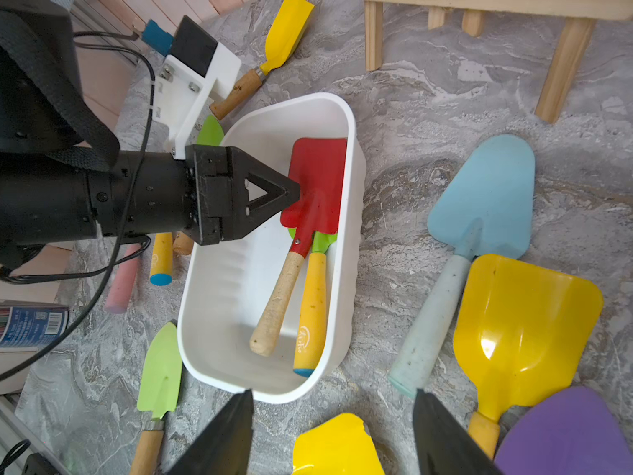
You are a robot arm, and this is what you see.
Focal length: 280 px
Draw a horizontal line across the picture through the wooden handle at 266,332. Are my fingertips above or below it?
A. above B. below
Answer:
B
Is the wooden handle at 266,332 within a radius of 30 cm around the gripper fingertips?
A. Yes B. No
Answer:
A
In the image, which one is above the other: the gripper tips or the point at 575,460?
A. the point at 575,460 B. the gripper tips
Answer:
B
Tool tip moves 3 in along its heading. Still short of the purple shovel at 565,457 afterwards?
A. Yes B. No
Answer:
B
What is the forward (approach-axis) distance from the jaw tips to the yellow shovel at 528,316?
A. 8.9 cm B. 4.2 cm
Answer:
A
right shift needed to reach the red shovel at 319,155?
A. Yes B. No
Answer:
B
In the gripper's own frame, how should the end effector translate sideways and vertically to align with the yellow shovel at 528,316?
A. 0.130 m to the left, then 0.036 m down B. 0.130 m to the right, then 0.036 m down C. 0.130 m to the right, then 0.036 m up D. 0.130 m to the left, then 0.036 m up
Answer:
B
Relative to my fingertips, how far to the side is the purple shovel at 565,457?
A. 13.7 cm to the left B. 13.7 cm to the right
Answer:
B
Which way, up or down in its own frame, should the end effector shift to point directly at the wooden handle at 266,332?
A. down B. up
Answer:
A
